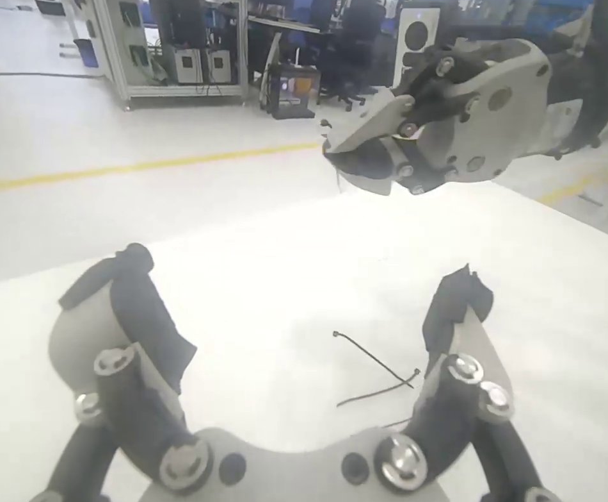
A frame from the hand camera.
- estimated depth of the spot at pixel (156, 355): 9 cm.
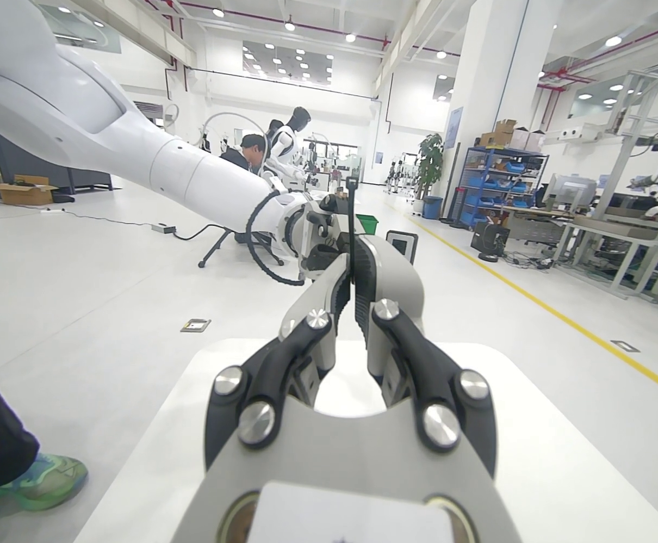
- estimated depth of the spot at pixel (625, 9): 312 cm.
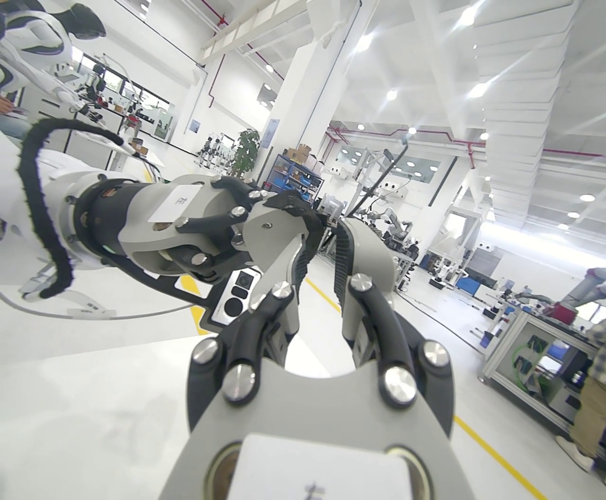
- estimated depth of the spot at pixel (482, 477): 121 cm.
